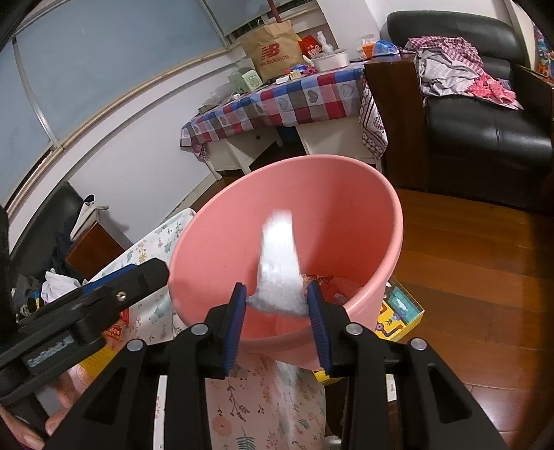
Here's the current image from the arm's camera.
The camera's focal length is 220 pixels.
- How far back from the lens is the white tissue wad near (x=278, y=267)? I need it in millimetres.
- About 125mm
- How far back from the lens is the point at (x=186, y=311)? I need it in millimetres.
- About 156mm
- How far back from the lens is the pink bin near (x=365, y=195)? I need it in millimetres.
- About 212mm
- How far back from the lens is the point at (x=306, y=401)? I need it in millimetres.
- About 275mm
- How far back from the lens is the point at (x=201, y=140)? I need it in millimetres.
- About 1375mm
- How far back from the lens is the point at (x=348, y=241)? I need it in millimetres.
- About 290mm
